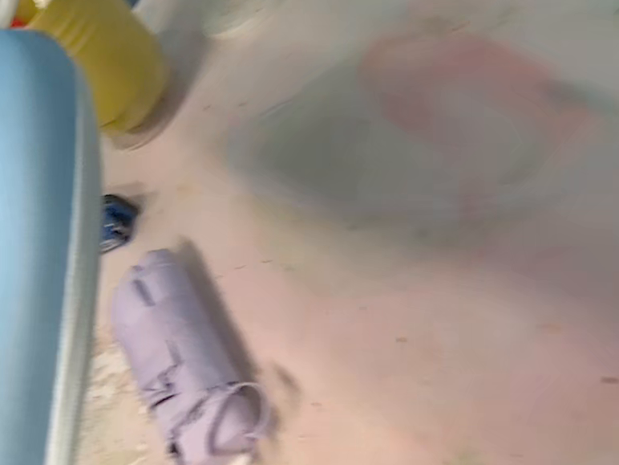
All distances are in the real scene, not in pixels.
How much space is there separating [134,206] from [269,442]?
0.837 ft

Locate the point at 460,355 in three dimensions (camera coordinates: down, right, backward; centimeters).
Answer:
(6.2, 7.7, -31.6)

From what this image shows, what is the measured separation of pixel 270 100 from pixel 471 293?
0.763ft

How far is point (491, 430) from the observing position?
11.52 inches

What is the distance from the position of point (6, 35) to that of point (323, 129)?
11.71 inches

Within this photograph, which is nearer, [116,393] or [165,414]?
[165,414]

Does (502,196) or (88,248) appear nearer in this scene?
(88,248)

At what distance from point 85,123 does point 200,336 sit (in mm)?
233

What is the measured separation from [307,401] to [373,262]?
0.302 feet

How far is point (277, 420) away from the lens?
338 mm

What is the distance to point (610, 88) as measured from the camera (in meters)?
0.36

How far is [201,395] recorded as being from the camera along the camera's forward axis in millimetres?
334

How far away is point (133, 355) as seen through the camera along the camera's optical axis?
0.36 meters

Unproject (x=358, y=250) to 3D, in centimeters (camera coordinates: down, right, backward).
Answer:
(1.2, 2.8, -37.2)

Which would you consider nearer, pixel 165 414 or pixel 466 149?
pixel 165 414

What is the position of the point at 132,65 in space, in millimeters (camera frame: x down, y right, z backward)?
(-152, -174, -512)

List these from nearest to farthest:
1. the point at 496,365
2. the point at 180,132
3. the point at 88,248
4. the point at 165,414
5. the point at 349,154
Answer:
1. the point at 88,248
2. the point at 496,365
3. the point at 165,414
4. the point at 349,154
5. the point at 180,132

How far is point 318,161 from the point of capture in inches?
16.61

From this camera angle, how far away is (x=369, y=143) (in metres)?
0.41

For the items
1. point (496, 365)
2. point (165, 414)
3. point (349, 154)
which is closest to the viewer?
point (496, 365)

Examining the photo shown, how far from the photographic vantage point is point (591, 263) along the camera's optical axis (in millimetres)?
314

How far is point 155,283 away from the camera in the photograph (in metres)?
0.39

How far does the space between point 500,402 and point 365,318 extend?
0.08m
